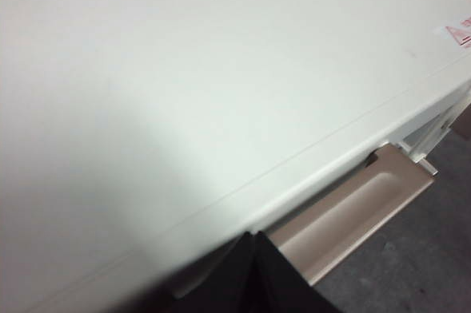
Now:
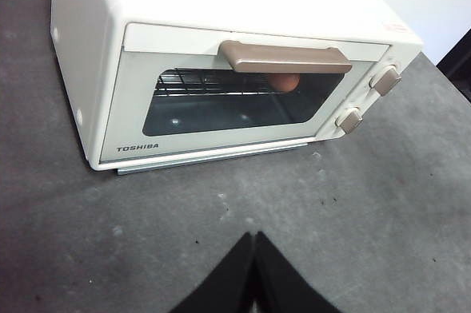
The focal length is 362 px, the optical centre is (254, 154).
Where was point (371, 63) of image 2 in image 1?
[445, 111]
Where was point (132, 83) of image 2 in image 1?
out of view
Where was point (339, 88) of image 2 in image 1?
hidden
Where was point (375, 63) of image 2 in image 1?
[451, 107]
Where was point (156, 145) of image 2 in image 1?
out of view
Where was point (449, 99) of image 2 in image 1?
out of view
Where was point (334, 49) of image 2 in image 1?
[383, 153]
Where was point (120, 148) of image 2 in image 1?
out of view
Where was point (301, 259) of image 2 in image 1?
out of view
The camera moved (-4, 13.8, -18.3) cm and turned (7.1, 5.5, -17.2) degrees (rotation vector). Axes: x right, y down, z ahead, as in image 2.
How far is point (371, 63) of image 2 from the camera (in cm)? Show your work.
Match in image 1: (445, 111)
Lens distortion: small
With the camera's turn undone = (445, 111) rotated by (-7.1, -5.5, 17.2) degrees = (401, 207)
Disparity in y = 207 − 63 = 144 px
Pixels from centre = 207 − 154 = 53 px
Depth = (focal length × move down − pixels from centre × move ahead) ÷ disparity = (362 × 13.8 − 53 × (-18.3)) ÷ 144 = (4995.6 − (-969.9)) ÷ 144 = 5965.5 ÷ 144 = 41.4 cm
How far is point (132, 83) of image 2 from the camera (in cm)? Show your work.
Match in image 1: out of view, so can't triangulate
Depth ≈ 28.3 cm
